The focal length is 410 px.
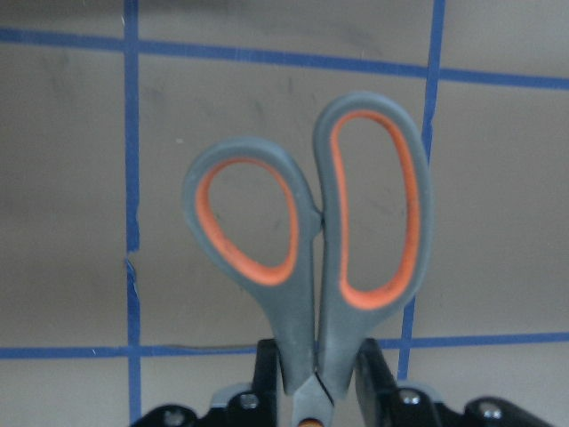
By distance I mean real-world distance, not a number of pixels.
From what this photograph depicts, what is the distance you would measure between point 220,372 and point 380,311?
0.838 ft

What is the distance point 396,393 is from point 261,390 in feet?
0.13

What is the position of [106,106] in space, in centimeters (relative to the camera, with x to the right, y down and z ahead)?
(-13.4, -8.1, 30.8)

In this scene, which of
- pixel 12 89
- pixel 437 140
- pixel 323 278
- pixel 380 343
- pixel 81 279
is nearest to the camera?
pixel 323 278

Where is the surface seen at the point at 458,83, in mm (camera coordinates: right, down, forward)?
(144, -110, 345)

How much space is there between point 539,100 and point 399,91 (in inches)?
5.07

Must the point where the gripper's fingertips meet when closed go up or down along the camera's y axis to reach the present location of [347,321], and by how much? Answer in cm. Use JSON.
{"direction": "up", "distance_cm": 2.2}

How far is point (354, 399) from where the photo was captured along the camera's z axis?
14.97 inches

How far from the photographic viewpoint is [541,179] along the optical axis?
1.219 feet

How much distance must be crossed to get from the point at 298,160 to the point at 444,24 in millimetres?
162

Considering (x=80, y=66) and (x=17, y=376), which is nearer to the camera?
(x=80, y=66)

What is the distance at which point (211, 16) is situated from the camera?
308 millimetres

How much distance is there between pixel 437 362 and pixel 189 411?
337 mm

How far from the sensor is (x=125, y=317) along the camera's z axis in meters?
0.34

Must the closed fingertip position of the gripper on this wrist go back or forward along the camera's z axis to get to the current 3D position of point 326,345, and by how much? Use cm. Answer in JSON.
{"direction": "back", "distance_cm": 1.8}

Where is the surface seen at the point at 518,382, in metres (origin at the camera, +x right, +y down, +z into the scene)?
(0.230, 0.165, 0.405)

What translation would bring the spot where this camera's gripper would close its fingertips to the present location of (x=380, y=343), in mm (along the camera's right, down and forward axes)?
(74, 59, 215)

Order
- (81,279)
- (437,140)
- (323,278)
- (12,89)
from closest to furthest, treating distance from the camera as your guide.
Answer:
(323,278)
(12,89)
(81,279)
(437,140)

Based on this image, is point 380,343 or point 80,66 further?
point 380,343

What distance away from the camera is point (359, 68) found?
0.33 m

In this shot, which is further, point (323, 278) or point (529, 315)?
point (529, 315)

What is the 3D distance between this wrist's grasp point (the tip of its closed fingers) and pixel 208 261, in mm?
195

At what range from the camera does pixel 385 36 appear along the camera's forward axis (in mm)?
329

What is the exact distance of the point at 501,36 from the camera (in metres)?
0.34

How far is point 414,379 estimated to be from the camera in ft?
1.27

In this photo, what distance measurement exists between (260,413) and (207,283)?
0.792 ft

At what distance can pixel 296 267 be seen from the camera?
134mm
